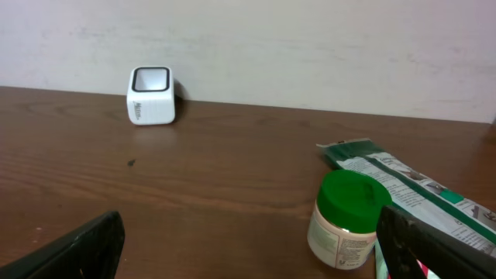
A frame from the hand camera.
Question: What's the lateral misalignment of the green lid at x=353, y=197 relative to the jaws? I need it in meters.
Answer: right by 0.100

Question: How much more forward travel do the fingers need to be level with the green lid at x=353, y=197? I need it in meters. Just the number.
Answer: 0.120

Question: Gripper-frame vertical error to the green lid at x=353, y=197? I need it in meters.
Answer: down by 0.076

